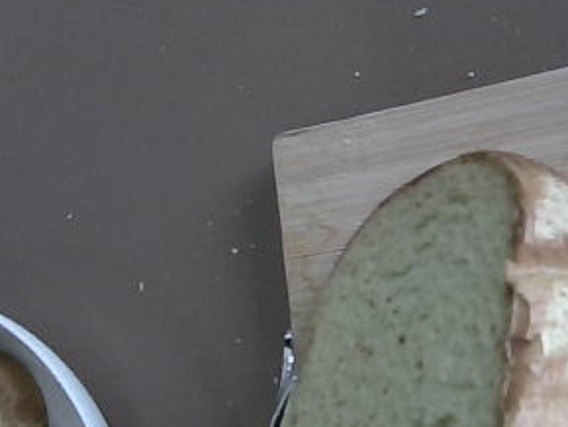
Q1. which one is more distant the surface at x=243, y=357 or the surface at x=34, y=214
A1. the surface at x=34, y=214

